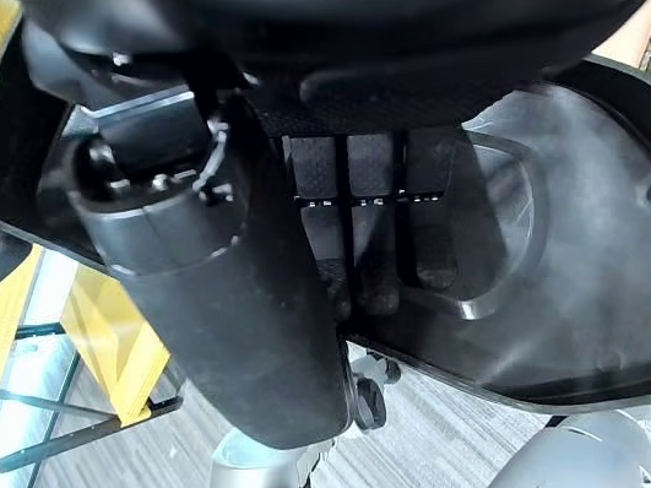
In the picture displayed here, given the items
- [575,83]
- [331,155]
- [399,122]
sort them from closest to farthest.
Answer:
1. [399,122]
2. [331,155]
3. [575,83]

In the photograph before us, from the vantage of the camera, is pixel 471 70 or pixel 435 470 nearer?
pixel 471 70

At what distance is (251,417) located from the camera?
8.2 cm

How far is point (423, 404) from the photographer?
86.6 cm

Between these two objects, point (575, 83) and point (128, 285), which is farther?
point (575, 83)

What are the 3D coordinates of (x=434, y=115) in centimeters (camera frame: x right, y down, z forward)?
(2.2, -2.6, 7.7)

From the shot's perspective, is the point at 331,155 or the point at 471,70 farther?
the point at 331,155

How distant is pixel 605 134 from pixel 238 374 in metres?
0.196

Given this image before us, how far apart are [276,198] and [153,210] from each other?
0.021 meters

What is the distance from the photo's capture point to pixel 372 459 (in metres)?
0.916

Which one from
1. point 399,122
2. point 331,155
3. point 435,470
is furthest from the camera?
point 435,470

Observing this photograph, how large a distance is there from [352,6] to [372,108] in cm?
2.3

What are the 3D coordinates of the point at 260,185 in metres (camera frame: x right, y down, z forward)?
(-0.011, -0.010, 0.062)

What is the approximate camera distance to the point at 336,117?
0.077 metres

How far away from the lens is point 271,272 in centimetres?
6.6

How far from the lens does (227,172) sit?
0.184 feet

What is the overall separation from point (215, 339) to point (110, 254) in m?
0.022

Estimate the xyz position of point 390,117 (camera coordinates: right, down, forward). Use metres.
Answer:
(0.013, -0.026, 0.077)

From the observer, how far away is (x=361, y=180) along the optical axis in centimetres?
11.9

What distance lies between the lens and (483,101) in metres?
0.071

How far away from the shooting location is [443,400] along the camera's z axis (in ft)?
2.774

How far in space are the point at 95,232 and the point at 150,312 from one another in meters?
0.016
